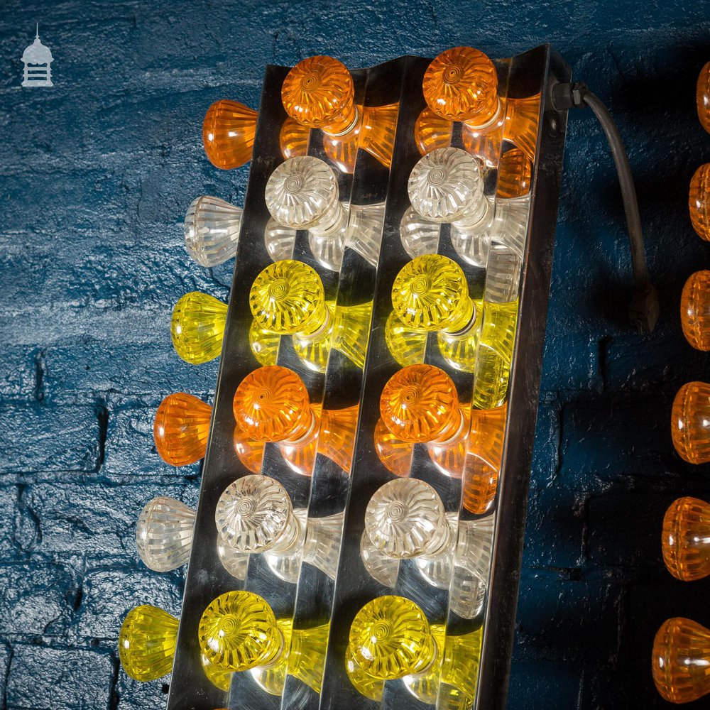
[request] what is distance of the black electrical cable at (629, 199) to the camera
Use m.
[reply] 1.128 metres.
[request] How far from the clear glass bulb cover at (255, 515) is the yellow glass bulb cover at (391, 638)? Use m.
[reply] 0.140 metres.
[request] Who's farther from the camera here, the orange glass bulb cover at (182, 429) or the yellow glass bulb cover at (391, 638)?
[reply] The orange glass bulb cover.
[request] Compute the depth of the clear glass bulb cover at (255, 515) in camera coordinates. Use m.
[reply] 0.998 metres.
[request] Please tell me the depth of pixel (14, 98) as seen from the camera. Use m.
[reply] 1.492 metres.
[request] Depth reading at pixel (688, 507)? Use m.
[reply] 0.993 metres.
